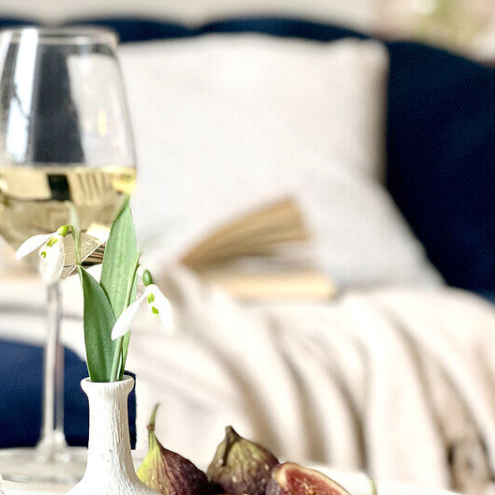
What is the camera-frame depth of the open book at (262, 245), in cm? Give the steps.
Edge pixels: (180, 262), (335, 292)
True span across the view ≈ 23.7 cm
Span in the image = sqrt((335 - 180)^2 + (292 - 262)^2) = 158 px
Focal length ≈ 1240 px
Depth = focal length * true span / span in the image = 1240 * 23.7 / 158 = 186.0 cm
